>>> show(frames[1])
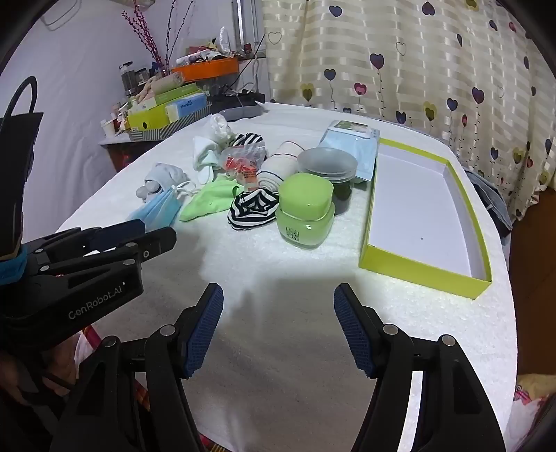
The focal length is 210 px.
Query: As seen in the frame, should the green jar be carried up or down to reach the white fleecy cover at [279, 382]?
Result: down
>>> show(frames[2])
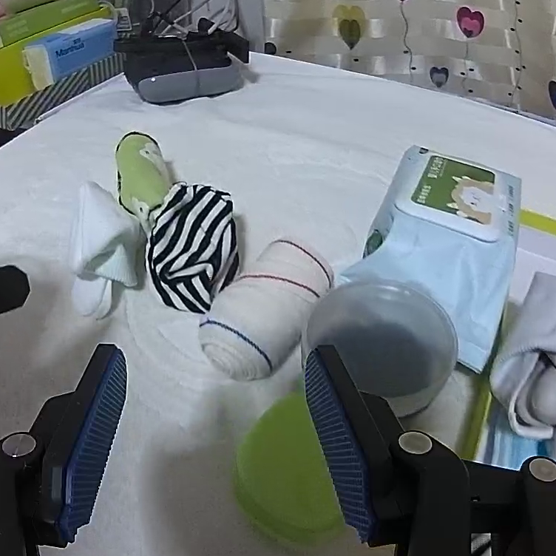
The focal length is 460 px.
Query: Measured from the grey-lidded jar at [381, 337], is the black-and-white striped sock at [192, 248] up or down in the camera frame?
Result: up
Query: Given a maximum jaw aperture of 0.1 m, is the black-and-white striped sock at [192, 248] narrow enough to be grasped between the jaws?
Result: yes
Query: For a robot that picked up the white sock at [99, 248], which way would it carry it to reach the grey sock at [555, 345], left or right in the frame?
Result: right
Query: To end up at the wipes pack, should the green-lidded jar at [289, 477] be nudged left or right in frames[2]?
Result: right
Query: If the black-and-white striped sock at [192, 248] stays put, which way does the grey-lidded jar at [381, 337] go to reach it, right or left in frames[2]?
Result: left
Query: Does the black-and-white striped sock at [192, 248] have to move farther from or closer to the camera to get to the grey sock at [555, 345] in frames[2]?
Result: closer
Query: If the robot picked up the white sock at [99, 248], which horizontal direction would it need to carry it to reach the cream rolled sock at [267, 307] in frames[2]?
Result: right
